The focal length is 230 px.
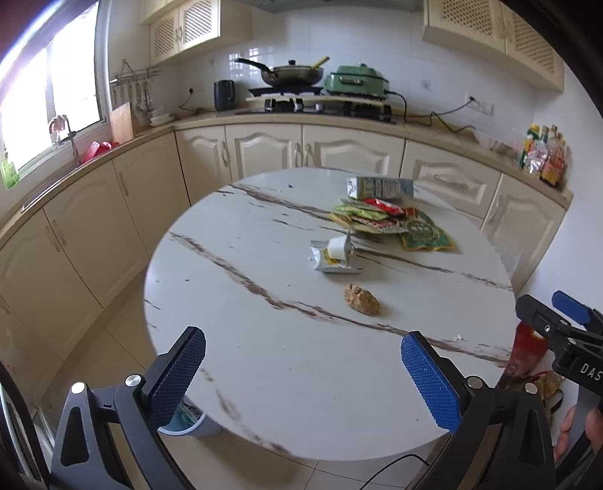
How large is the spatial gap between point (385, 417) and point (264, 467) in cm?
74.6

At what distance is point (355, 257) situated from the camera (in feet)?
1.049

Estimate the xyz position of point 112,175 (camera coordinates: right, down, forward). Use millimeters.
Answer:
(-949, -446, 835)

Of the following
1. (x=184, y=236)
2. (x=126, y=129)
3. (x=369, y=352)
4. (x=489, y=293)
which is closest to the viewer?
(x=369, y=352)

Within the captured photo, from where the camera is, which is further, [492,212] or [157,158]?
[157,158]

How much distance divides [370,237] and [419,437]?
282mm

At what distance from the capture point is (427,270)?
300mm

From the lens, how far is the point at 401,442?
147 mm

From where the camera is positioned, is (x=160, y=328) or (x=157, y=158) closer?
(x=160, y=328)

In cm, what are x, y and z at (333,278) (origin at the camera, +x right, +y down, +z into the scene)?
(3.6, 1.6, 29.1)

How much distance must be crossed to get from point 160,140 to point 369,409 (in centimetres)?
148.7

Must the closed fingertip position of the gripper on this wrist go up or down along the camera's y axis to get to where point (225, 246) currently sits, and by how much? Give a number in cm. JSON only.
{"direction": "up", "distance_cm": 6.2}

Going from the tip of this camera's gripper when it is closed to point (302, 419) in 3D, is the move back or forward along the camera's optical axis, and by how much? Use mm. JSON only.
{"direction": "forward", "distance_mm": 39}

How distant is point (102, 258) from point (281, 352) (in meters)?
1.253

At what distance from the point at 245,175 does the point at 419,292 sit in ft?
3.622

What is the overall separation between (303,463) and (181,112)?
230.7 cm

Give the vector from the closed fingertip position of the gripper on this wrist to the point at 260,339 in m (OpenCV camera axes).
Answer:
(-0.042, 0.039, 0.096)

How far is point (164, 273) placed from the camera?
29.4cm

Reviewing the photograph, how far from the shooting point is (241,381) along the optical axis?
193 mm

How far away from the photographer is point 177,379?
7.7cm

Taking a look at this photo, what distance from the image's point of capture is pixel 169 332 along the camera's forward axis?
0.225 m

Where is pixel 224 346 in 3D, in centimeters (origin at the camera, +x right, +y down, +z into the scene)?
(-7.8, 8.0, 21.9)

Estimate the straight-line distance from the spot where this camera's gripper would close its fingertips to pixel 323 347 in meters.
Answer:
0.103

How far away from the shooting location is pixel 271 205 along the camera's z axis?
1.399 feet

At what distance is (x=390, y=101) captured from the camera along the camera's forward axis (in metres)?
1.098

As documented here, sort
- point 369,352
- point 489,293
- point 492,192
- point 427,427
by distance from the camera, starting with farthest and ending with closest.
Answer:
point 492,192, point 489,293, point 369,352, point 427,427

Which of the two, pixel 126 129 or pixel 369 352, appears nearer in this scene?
pixel 369 352
